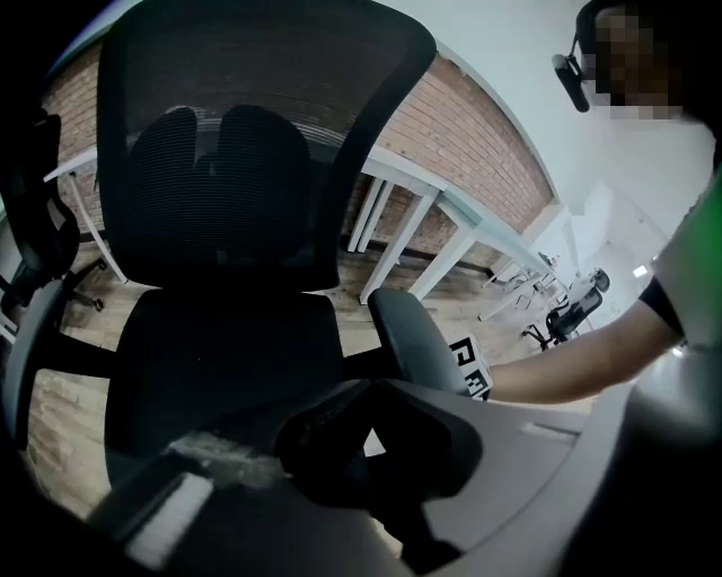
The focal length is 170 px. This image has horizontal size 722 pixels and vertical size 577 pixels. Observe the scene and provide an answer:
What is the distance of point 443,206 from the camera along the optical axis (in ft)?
1.736

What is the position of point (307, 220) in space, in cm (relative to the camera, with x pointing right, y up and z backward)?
(-9.1, 11.7, -23.6)

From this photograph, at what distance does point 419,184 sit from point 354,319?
72.3 centimetres

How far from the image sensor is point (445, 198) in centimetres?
51.4

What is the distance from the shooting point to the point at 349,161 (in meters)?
0.197

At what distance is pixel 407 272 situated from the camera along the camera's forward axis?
142.5 centimetres

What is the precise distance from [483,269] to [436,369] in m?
2.523

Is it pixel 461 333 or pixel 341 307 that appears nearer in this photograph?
pixel 341 307

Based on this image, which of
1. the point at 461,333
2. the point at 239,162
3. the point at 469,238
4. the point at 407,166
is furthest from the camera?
the point at 461,333

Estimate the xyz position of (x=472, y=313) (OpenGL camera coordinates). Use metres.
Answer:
(0.964, -0.153, -1.425)

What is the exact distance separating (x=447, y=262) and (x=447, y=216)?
1001 mm

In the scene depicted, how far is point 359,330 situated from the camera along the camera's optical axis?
3.021 ft

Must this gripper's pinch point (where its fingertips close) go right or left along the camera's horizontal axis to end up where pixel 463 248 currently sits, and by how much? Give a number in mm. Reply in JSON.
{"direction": "right", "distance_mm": 305}

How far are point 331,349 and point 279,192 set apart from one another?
0.926 feet

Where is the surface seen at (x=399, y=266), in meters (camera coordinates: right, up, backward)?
(0.278, 0.264, -1.432)

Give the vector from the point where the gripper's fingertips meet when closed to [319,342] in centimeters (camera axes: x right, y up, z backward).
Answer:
(-10.3, -3.6, -21.5)

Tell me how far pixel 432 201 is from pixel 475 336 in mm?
1184

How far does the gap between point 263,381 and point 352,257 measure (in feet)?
3.619

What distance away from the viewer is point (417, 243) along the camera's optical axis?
57.68 inches

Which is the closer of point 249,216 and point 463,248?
point 249,216

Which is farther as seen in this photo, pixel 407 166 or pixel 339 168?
pixel 407 166

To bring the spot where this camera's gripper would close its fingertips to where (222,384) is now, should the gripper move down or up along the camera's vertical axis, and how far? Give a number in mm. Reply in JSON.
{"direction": "down", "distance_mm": 93}

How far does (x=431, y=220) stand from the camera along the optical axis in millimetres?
1280

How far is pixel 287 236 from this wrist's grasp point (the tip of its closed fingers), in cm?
24.0

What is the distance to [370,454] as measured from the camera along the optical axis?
1.854 ft

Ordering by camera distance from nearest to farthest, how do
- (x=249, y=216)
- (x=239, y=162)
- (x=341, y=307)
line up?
1. (x=239, y=162)
2. (x=249, y=216)
3. (x=341, y=307)

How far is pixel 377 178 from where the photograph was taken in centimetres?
87.1
